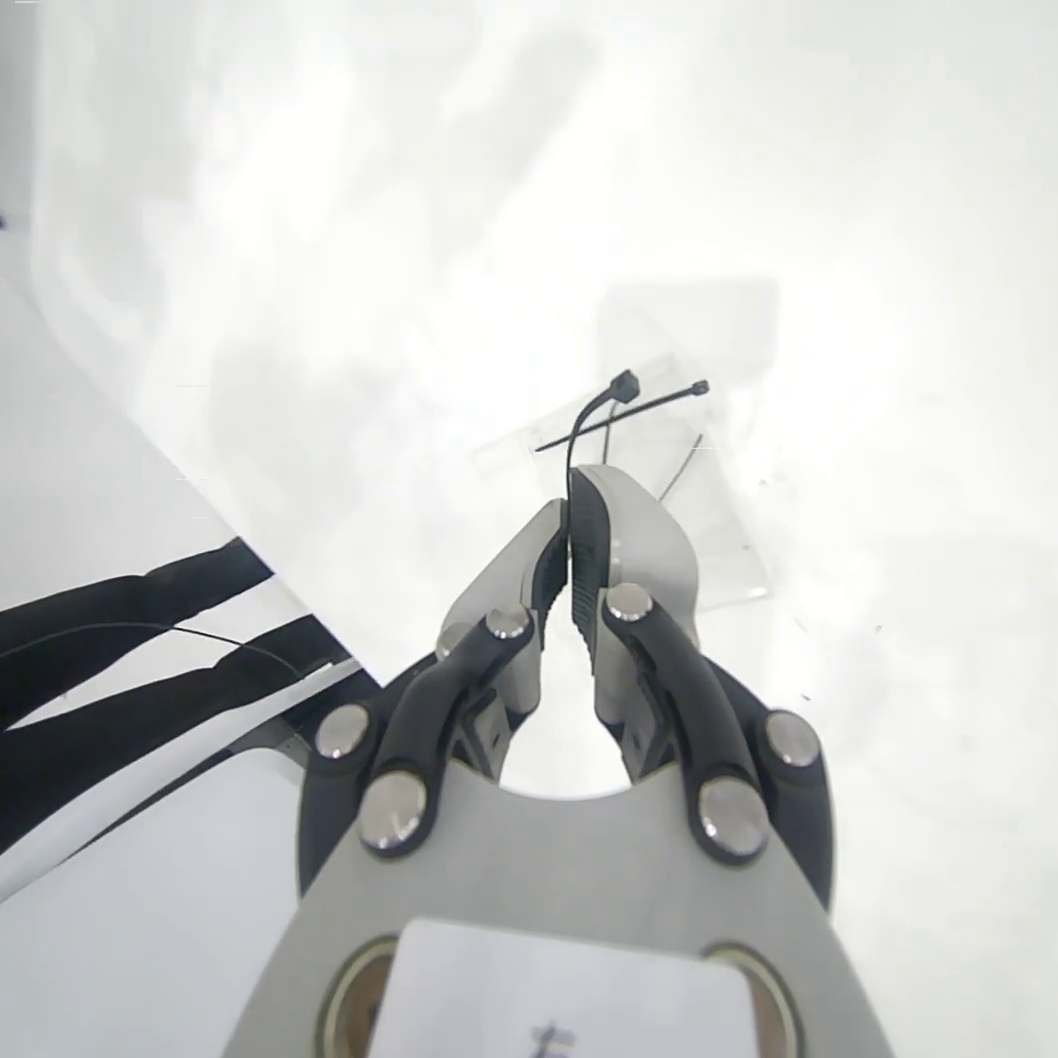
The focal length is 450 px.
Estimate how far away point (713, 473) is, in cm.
19.2
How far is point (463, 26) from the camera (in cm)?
17.8
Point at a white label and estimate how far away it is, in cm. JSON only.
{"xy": [468, 990], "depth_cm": 4.3}
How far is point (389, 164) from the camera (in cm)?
20.6
